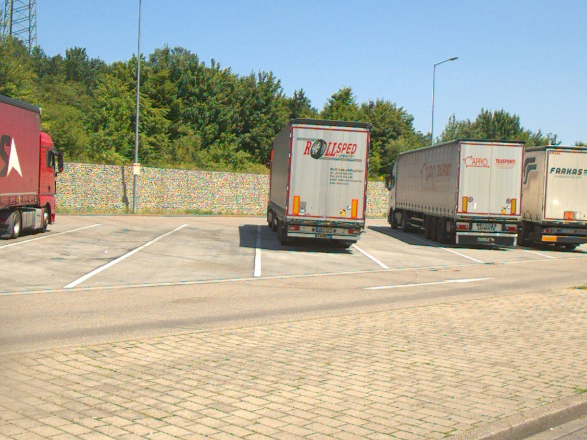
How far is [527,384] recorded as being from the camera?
7.16m

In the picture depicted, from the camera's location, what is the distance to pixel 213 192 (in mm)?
53052

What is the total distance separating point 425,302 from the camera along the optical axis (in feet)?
43.2

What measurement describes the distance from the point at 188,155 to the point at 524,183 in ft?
89.6

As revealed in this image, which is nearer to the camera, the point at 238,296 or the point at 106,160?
the point at 238,296

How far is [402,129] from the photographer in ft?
234

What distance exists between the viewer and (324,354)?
26.7 feet

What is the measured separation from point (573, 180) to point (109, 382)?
97.5 ft

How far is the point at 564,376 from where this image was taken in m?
7.54

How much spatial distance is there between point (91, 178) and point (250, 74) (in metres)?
20.7

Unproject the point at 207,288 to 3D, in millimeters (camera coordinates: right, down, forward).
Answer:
(-1607, 1220, 15718)

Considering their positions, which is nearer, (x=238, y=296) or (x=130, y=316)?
(x=130, y=316)

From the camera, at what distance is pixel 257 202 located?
55737 millimetres

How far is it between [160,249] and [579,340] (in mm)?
16876

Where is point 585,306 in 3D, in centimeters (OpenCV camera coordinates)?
(437, 123, 1268)

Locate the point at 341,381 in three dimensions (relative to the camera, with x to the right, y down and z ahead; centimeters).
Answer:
(39, 127, 696)

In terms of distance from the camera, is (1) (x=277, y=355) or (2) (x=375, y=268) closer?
(1) (x=277, y=355)

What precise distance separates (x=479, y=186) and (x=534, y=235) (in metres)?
4.14

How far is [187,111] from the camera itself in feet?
184

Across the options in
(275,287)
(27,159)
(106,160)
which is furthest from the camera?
(106,160)

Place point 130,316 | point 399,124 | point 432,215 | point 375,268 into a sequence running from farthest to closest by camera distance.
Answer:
point 399,124 > point 432,215 > point 375,268 > point 130,316

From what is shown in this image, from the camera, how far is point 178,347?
8218mm

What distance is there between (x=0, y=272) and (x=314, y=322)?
9.56 meters
